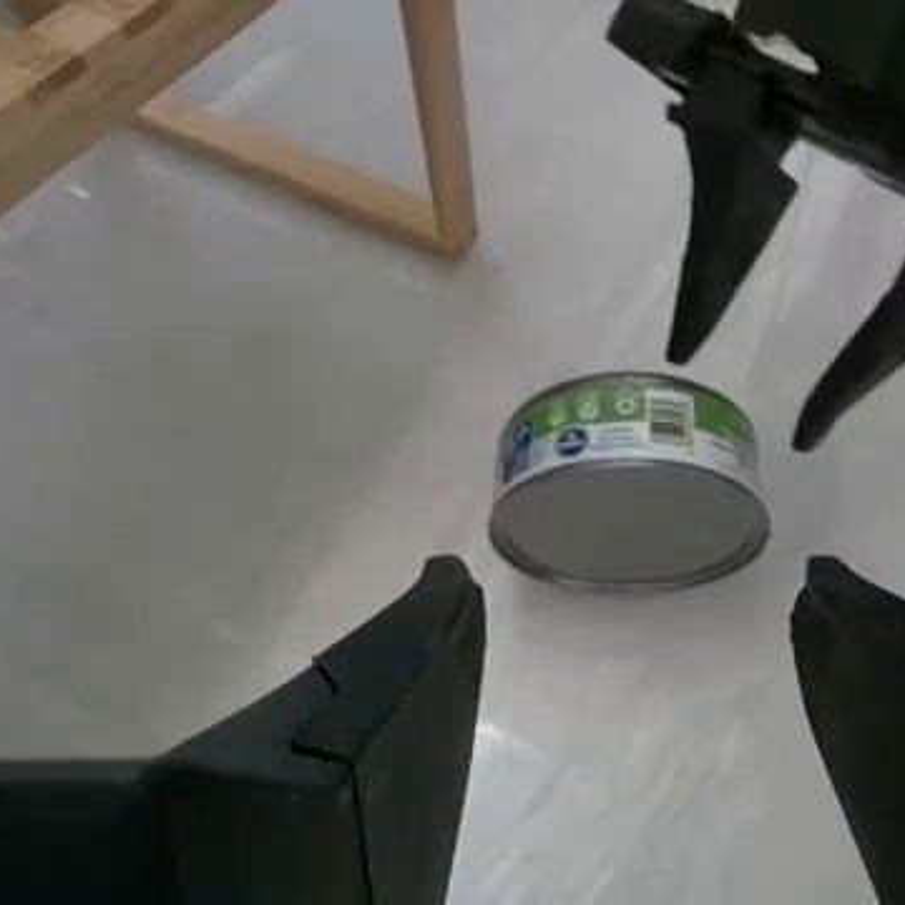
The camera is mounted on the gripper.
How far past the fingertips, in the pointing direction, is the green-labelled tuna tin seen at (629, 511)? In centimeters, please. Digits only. 13.7
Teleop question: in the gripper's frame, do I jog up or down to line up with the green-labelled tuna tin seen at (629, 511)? down
